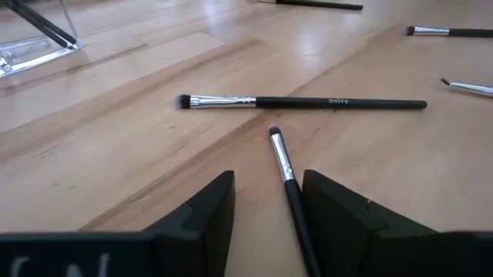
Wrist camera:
<question>In image terms, which way, right or left, should the gripper shift to go from the silver ferrule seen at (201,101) over to the slim handle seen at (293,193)?</question>
<answer>right</answer>
<question>If the slim handle were turned to face the silver ferrule, would it be facing to the left or right in the photo?</question>
<answer>left</answer>
